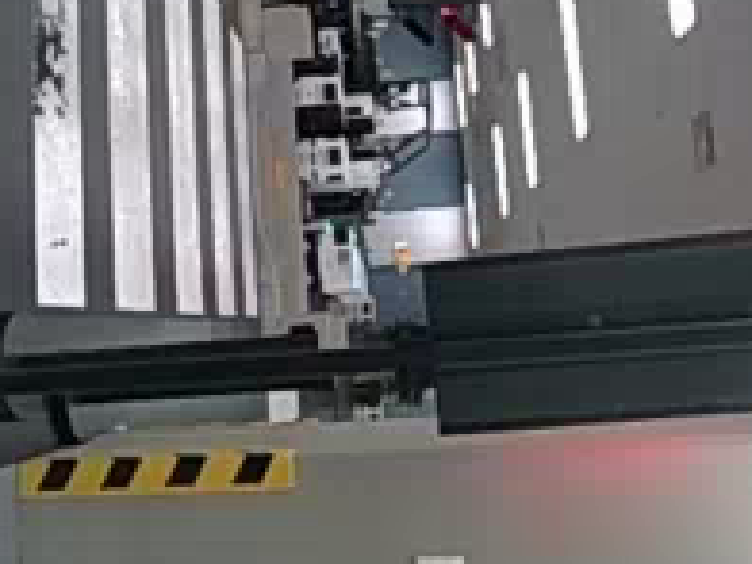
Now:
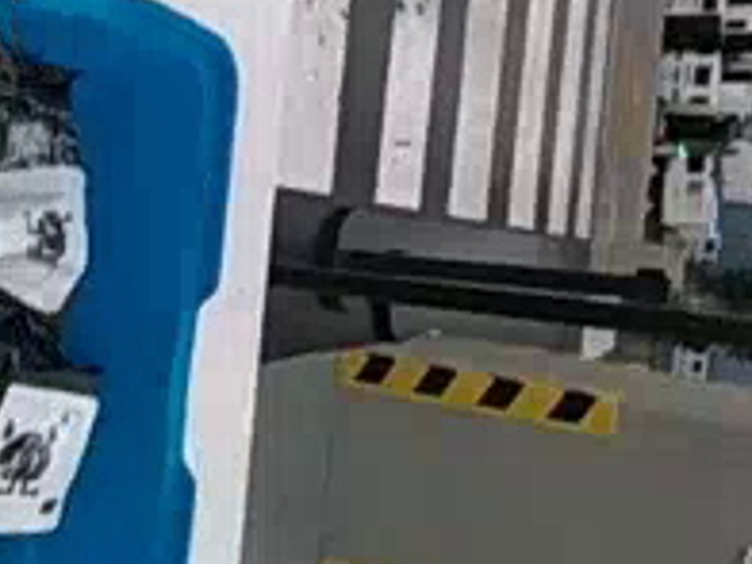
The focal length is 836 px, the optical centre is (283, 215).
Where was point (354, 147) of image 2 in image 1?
[7, 251]
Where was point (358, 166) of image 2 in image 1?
[14, 270]
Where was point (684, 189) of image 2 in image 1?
[335, 260]
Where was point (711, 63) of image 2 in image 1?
[340, 145]
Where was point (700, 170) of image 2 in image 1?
[345, 241]
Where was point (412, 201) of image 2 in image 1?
[77, 299]
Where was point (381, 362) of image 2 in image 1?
[63, 466]
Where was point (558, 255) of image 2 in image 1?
[230, 334]
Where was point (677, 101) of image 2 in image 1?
[317, 181]
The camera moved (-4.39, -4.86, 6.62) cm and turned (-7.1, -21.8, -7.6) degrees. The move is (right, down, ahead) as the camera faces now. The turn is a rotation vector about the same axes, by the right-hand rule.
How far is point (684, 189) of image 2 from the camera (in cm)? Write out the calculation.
In image 1: (335, 260)
Lens distortion: small
With the camera's turn undone = (335, 260) rotated by (7.1, 21.8, 7.6) degrees = (679, 185)
Parallax in x = 679 − 684 = -5 px, too small to triangulate
Estimated depth ≈ 670.2 cm
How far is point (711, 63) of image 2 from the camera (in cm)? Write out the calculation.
In image 1: (340, 145)
Lens distortion: small
With the camera's turn undone = (340, 145) rotated by (7.1, 21.8, 7.6) degrees = (707, 57)
Parallax in y = 57 − 63 = -6 px, too small to triangulate
Estimated depth ≈ 667.5 cm
